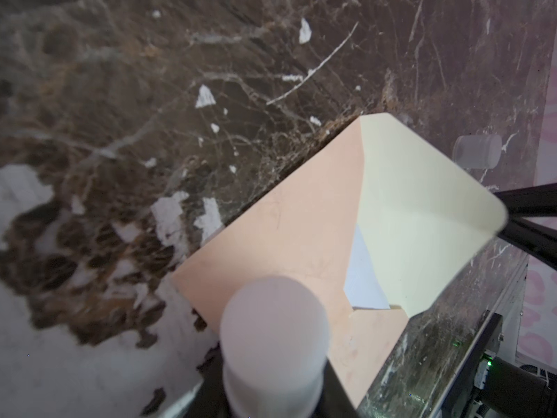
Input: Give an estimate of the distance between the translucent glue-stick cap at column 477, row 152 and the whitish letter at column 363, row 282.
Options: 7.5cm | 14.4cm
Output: 14.4cm
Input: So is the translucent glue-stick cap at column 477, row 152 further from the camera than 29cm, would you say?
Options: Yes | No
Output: No
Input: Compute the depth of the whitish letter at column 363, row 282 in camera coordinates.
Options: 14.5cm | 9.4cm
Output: 14.5cm
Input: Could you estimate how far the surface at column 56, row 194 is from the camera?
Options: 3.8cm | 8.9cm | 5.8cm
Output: 5.8cm
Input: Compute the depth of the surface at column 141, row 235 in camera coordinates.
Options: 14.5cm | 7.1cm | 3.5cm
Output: 7.1cm
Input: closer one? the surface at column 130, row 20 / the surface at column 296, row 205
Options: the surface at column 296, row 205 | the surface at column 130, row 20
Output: the surface at column 130, row 20
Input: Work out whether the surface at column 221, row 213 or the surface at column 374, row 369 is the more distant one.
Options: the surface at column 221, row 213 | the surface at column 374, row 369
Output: the surface at column 374, row 369
